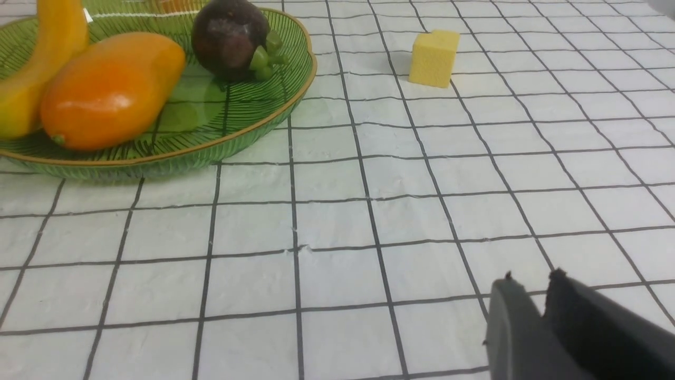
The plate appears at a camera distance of 36 cm.
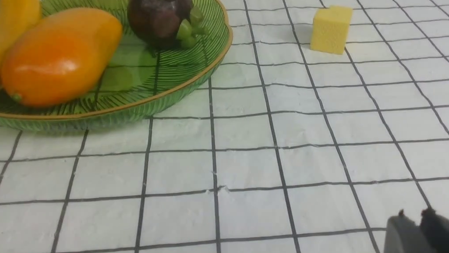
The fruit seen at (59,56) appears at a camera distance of 30 cm.
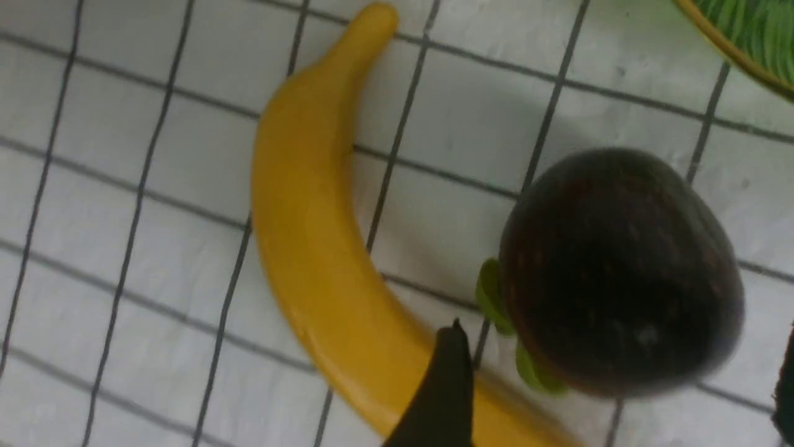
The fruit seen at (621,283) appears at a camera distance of 14 cm.
